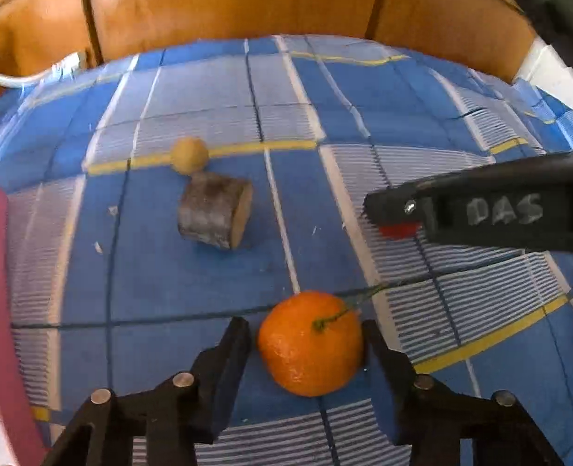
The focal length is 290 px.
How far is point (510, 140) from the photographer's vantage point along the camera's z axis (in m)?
0.208

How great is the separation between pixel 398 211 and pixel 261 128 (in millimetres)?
124

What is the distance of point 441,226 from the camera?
68 millimetres

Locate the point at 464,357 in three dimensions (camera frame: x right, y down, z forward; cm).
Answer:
(9.3, 6.5, 11.9)

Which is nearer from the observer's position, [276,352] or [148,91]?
[276,352]

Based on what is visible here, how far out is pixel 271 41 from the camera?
28.8 cm

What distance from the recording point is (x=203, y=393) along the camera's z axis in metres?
0.070

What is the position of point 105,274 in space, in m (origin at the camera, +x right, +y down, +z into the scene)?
(-0.097, 0.020, 0.130)

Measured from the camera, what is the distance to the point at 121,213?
0.496 feet

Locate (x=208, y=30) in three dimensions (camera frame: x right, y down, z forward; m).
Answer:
(-0.107, -0.270, 0.301)

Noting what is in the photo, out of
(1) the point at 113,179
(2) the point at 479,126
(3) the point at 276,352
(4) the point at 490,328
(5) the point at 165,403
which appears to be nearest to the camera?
(5) the point at 165,403

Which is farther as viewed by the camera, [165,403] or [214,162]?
[214,162]

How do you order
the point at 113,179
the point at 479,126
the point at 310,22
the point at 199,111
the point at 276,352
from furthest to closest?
the point at 310,22, the point at 479,126, the point at 199,111, the point at 113,179, the point at 276,352

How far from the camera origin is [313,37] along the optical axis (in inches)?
12.34

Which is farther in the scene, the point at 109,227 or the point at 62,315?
the point at 109,227

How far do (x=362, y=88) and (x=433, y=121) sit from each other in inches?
3.00

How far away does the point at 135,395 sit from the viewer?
0.220ft

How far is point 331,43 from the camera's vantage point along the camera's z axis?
0.310 m

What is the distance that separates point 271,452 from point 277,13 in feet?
1.435

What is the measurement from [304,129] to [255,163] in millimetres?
51

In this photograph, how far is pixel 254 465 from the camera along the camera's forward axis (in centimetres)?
8.9

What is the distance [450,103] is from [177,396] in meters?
0.328

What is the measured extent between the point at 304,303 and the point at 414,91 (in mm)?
276
